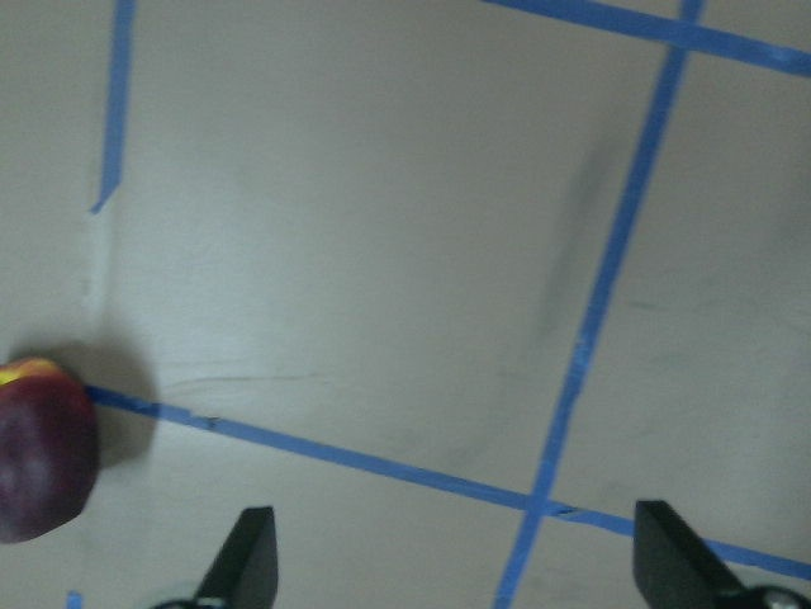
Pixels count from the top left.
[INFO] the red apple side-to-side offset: left: 0.180m
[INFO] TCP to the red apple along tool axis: 0.112m
